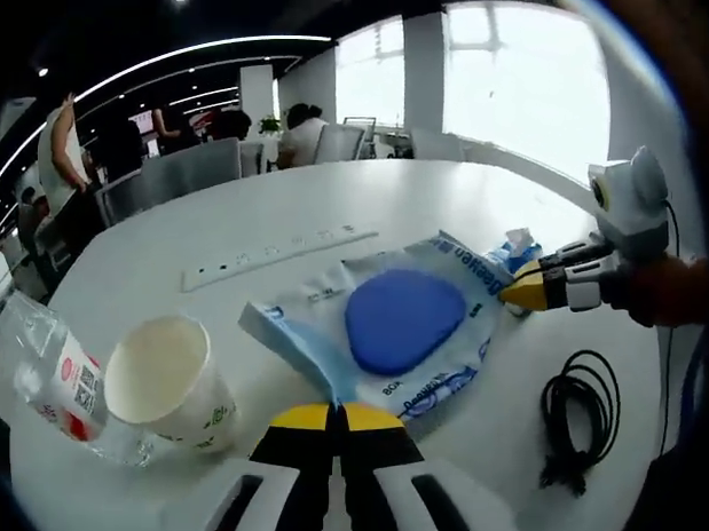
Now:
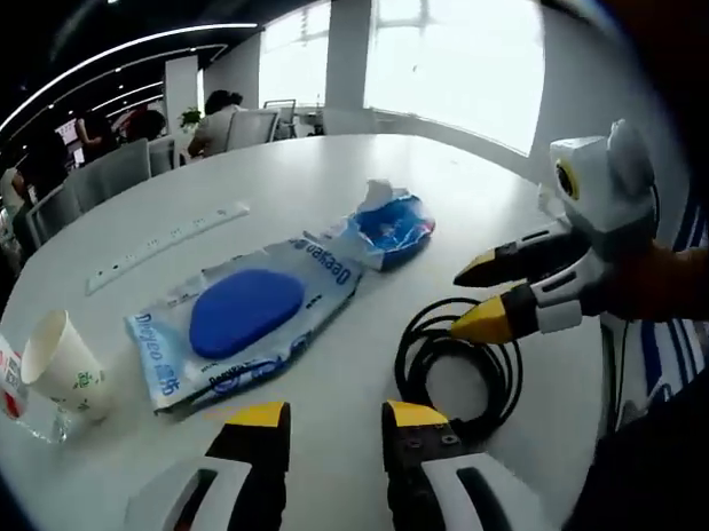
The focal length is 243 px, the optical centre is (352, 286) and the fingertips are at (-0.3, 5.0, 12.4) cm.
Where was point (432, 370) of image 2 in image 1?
[566, 408]
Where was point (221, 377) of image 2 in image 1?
[416, 397]
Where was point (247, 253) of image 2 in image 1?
[389, 251]
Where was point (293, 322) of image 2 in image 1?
[464, 331]
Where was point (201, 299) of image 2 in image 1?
[351, 299]
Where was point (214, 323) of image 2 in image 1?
[380, 330]
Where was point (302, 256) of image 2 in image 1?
[451, 261]
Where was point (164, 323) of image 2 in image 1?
[306, 323]
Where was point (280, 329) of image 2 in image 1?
[454, 341]
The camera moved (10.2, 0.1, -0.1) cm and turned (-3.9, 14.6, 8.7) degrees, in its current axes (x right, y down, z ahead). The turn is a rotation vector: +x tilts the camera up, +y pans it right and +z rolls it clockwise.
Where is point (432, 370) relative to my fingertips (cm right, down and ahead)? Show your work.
In image 1: (566, 408)
Lens distortion: too large to triangulate
Depth by eye ~ 16.9 cm
Right of the camera ~ 6.1 cm
Down from the camera ~ 6.3 cm
From the fingertips = (right, down, depth) - fingertips = (6.1, 6.3, 16.9) - (-0.3, 5.0, 12.4) = (6.4, 1.3, 4.5) cm
Is that point where the fingertips would close? no
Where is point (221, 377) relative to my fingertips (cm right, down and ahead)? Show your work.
In image 1: (416, 397)
Lens distortion: too large to triangulate
Depth by eye ~ 14.8 cm
Right of the camera ~ -9.4 cm
Down from the camera ~ 6.5 cm
From the fingertips = (right, down, depth) - fingertips = (-9.4, 6.5, 14.8) - (-0.3, 5.0, 12.4) = (-9.1, 1.5, 2.4) cm
Is that point where the fingertips would close? no
